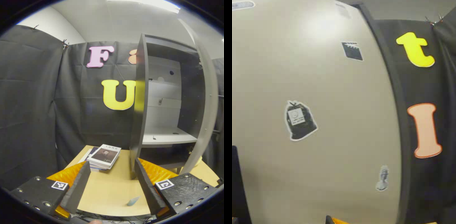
In this image, pixel (407,101) is behind pixel (386,53) by roughly 22.3 inches.
From the lens, pixel (422,98) is about 36.3 inches away.
The distance from the camera to pixel (379,64) is 13.7 inches.
The distance separating pixel (386,53) and pixel (407,101) is roughly 24.5 inches.
The distance from pixel (420,65) to pixel (422,98) is 8.4 inches.
As far as I can tell, pixel (427,113) is 35.8 inches from the camera.
